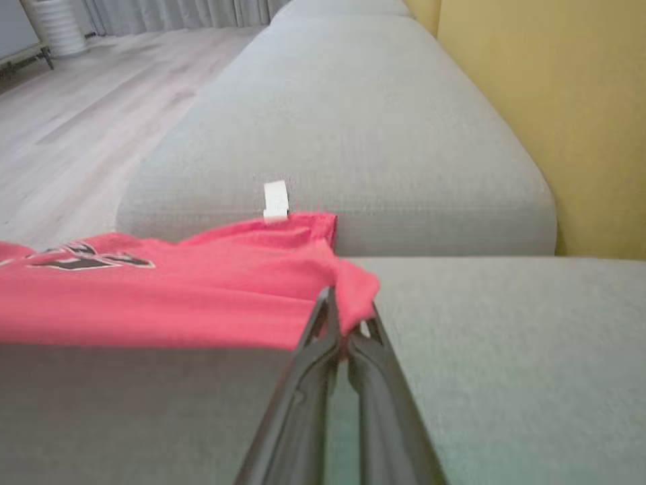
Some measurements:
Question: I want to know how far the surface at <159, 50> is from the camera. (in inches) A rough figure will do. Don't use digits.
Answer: Ninety-nine inches

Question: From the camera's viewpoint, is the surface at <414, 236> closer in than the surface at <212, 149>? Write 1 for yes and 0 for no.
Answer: 1

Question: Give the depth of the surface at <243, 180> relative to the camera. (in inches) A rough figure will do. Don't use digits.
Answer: Sixteen inches

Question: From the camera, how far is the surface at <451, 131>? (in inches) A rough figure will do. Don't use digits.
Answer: Eighteen inches

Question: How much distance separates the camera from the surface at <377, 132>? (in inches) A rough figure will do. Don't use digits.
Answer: Seventeen inches

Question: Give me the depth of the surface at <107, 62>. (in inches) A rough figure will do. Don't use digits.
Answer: Ninety-three inches

